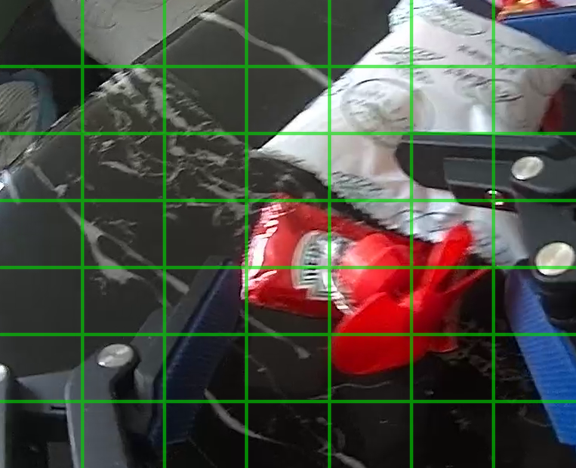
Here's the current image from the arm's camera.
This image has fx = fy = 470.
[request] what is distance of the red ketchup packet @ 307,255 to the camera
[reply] The red ketchup packet @ 307,255 is at a depth of 14.5 cm.
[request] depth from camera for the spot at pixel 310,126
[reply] The estimated depth of the spot at pixel 310,126 from the camera is 14.6 cm.
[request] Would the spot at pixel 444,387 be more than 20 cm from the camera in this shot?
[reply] No.
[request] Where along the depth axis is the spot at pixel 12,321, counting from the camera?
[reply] The camera's distance to the spot at pixel 12,321 comes out to 14.3 cm.
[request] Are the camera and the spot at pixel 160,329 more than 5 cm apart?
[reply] Yes.
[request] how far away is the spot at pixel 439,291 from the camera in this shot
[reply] Along the camera's viewing axis, the spot at pixel 439,291 is 11.4 cm out.
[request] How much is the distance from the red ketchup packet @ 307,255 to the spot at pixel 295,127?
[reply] Going straight from the red ketchup packet @ 307,255 to the spot at pixel 295,127 covers 4.2 cm.
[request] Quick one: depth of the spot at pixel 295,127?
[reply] By my estimate, the spot at pixel 295,127 is 14.9 cm from the camera.
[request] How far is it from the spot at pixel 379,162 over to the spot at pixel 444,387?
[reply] The Euclidean distance from the spot at pixel 379,162 to the spot at pixel 444,387 measures 7.6 cm.
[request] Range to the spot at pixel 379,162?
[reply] The camera sees the spot at pixel 379,162 at a depth of 14.1 cm.
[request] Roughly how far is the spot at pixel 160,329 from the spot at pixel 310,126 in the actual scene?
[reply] Measured point to point, the spot at pixel 160,329 and the spot at pixel 310,126 are 8.3 cm apart.
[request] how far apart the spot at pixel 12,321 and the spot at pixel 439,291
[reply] The Euclidean distance from the spot at pixel 12,321 to the spot at pixel 439,291 measures 14.1 cm.
